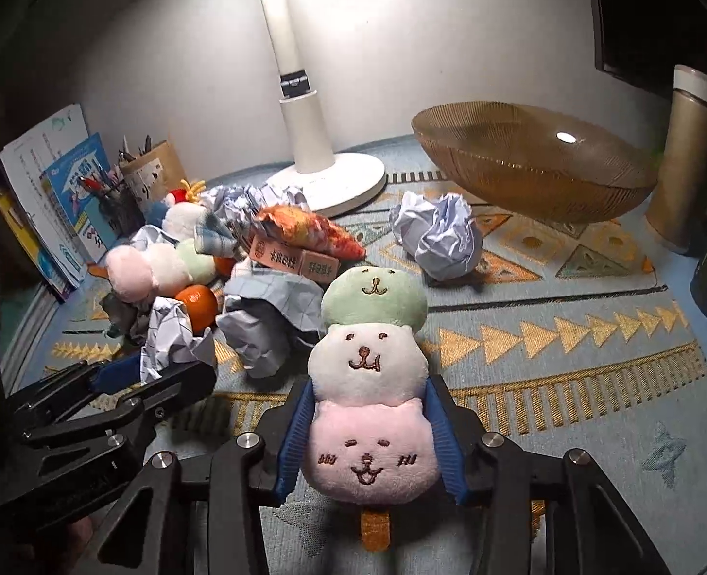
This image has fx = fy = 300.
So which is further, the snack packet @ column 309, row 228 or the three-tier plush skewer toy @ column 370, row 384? The snack packet
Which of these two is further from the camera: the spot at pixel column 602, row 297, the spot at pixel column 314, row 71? The spot at pixel column 314, row 71
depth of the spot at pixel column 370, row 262 Approx. 23.7 centimeters
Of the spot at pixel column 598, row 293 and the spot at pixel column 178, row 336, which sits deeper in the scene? The spot at pixel column 598, row 293
